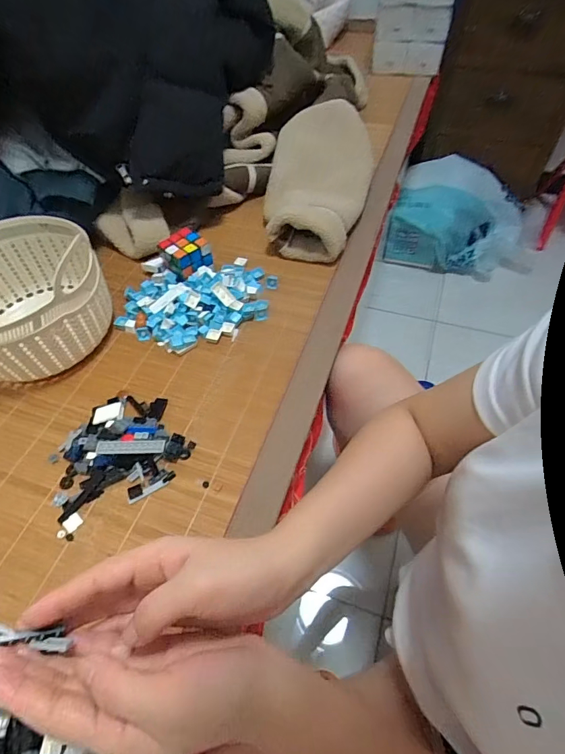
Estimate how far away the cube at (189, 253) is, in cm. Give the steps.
Edge pixels: (166, 266), (208, 245)
Real size ~ 7.6 cm
Apparent size = sqrt((208 - 166)**2 + (266 - 245)**2) = 47 px
Focal length ~ 420 px
Distance from the camera = focal length * real size / apparent size = 420 * 7.6 / 47 = 67.9 cm
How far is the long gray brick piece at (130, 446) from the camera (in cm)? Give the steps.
Edge pixels: (95, 448), (164, 447)
Real size ~ 8.1 cm
Apparent size = sqrt((164 - 95)**2 + (448 - 447)**2) = 69 px
Distance from the camera = focal length * real size / apparent size = 420 * 8.1 / 69 = 49.3 cm
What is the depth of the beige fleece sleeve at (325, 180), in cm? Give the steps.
Edge pixels: (338, 99), (301, 261)
Real size ~ 30.5 cm
Apparent size = sqrt((338 - 301)**2 + (261 - 99)**2) = 166 px
Distance from the camera = focal length * real size / apparent size = 420 * 30.5 / 166 = 77.2 cm
